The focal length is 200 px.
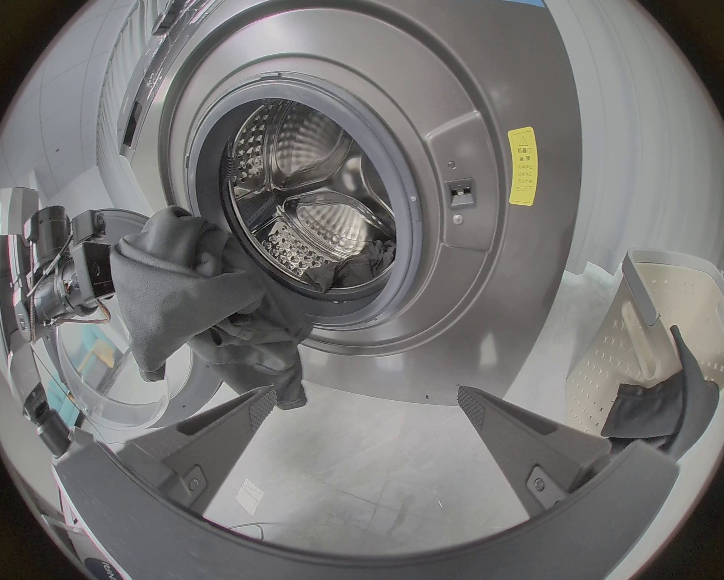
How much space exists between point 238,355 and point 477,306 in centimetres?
27.0

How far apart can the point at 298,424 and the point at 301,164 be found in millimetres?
681

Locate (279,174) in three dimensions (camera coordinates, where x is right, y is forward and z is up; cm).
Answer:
(-22.5, 46.6, 31.4)

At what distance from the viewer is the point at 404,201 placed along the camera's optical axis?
0.470ft

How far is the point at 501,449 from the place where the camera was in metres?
0.056

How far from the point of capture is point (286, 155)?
1.415ft

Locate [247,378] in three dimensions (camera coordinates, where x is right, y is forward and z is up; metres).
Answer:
(-0.147, 0.217, -0.114)

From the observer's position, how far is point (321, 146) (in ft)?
1.263

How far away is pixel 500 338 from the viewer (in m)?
0.206

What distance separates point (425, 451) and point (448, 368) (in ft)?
0.728

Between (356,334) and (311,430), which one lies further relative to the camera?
(311,430)

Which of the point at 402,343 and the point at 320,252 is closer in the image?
the point at 402,343

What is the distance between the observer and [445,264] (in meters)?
0.178

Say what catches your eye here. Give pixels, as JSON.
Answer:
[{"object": "dark cloth", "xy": [657, 409]}]

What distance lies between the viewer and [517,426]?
0.161 ft

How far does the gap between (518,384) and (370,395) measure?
36.5cm

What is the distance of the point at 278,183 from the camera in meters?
0.483

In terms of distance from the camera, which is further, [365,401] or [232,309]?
[365,401]
